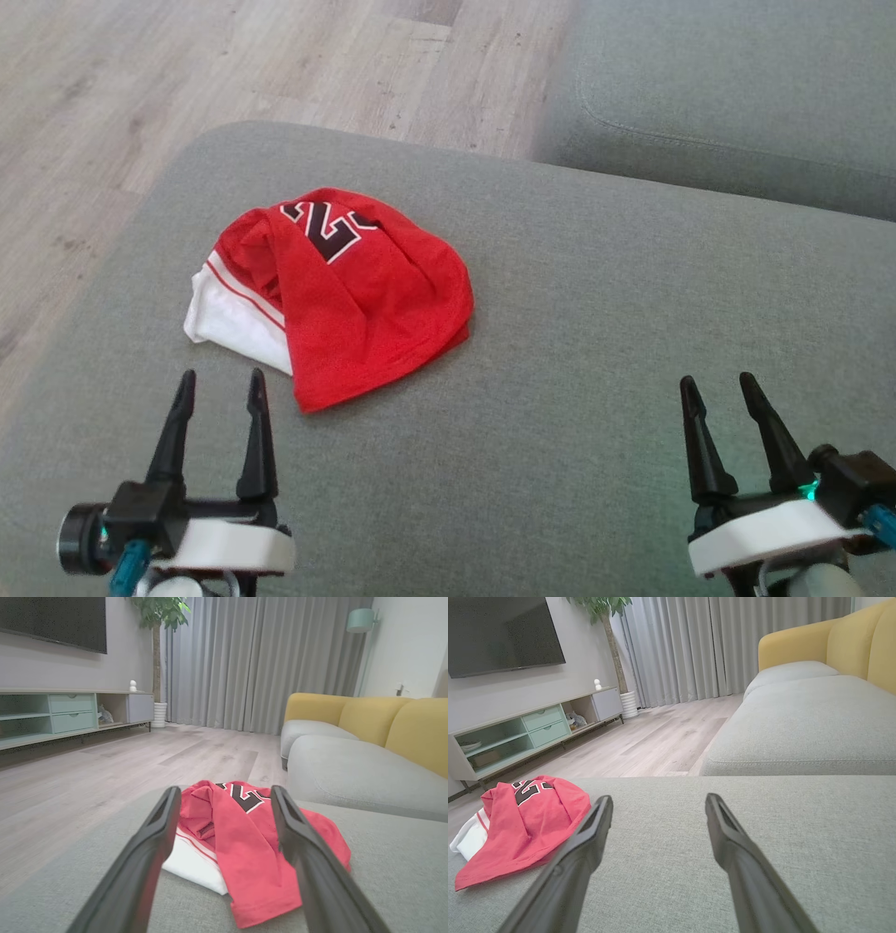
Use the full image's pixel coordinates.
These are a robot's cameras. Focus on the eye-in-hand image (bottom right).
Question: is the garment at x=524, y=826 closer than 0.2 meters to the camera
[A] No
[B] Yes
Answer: A

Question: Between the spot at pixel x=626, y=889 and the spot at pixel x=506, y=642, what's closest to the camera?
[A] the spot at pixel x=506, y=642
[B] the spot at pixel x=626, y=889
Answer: B

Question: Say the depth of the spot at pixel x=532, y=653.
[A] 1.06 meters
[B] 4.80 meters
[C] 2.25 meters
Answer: C

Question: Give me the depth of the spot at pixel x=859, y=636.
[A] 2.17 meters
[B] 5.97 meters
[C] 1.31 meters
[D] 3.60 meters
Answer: C

